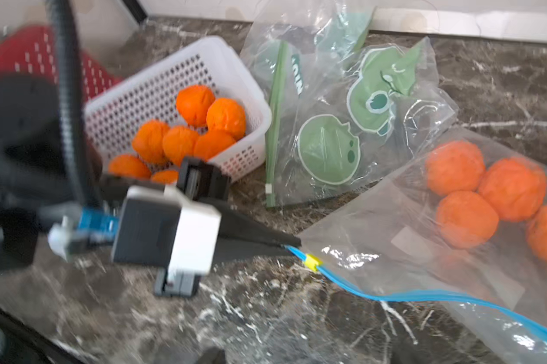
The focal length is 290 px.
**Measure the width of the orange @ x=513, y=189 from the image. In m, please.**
~0.071 m.

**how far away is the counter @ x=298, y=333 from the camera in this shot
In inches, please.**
~15.1 in.

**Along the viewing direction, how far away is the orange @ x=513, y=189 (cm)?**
~35.2 cm.

